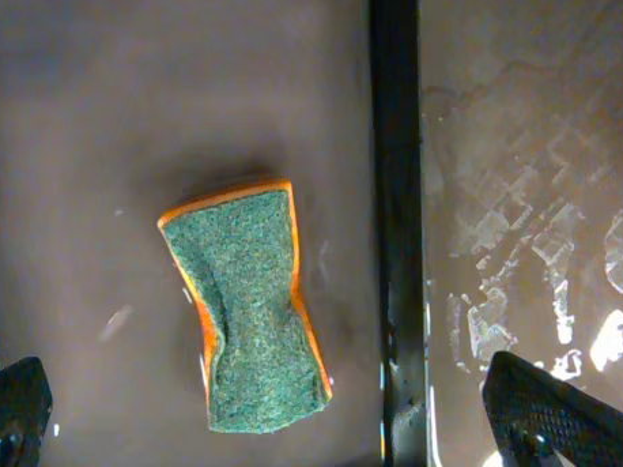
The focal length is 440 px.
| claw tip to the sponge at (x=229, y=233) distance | 8 centimeters |
